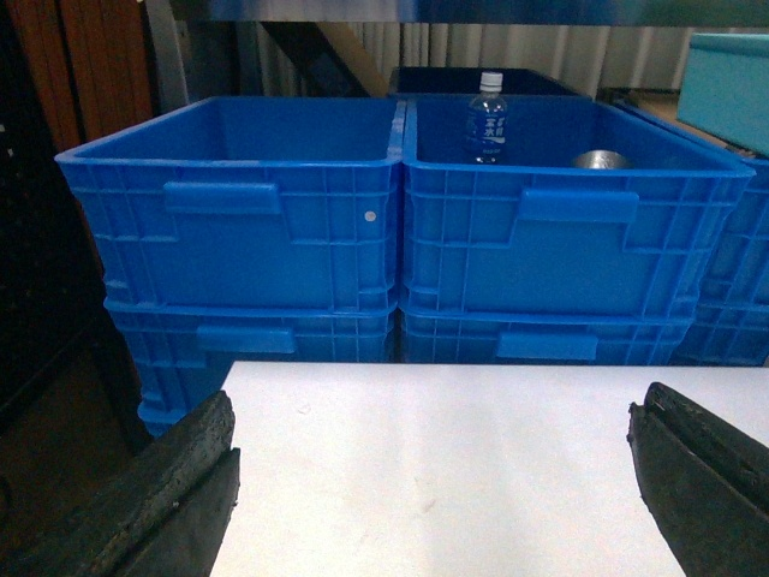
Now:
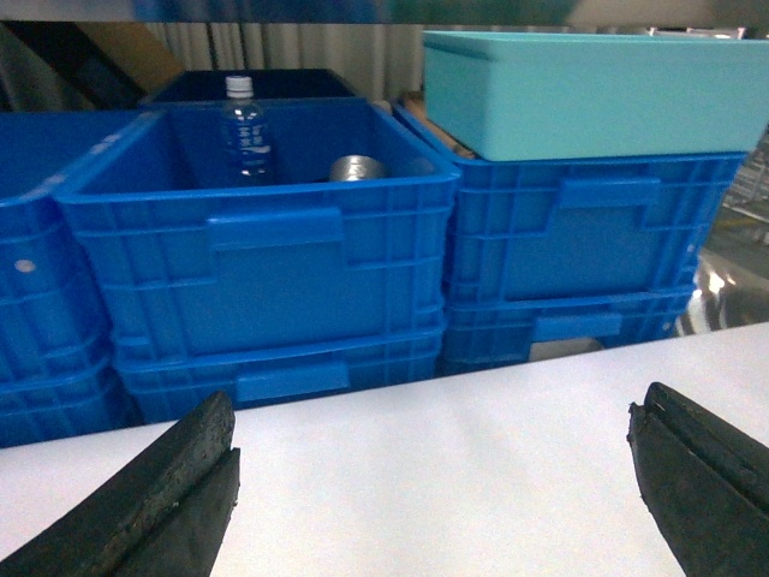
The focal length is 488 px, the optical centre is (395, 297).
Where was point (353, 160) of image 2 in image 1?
[599, 155]
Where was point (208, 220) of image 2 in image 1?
[523, 192]
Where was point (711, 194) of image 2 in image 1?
out of view
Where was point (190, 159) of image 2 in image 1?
[426, 144]
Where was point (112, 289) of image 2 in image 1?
[424, 243]
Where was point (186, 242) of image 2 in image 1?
[497, 210]
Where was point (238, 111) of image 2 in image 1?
[485, 103]
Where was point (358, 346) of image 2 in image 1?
[613, 324]
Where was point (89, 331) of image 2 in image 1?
[388, 278]
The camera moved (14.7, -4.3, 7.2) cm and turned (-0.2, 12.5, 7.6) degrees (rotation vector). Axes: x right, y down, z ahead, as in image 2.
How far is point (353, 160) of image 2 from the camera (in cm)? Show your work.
Same point in image 1: (599, 155)
Lens distortion: small
With the camera's turn undone = (599, 155) rotated by (0.2, -12.5, -7.6) degrees = (464, 144)
Shift in x = 464 - 353 = 111 px
Pixels from centre = 464 - 395 = 69 px
Depth = (focal length * move right - pixels from centre * move ahead) / shift = (488 * 14.7 - 69 * 7.2) / 111 = (7173.6 - 496.8) / 111 = 6676.8 / 111 = 60.2 cm
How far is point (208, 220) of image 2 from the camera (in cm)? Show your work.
Same point in image 1: (523, 192)
Lens distortion: small
With the camera's turn undone = (523, 192) rotated by (0.2, -12.5, -7.6) degrees = (400, 185)
Shift in x = 400 - 208 = 192 px
Pixels from centre = 400 - 395 = 5 px
Depth = (focal length * move right - pixels from centre * move ahead) / shift = (488 * 14.7 - 5 * 7.2) / 192 = (7173.6 - 36) / 192 = 7137.6 / 192 = 37.2 cm
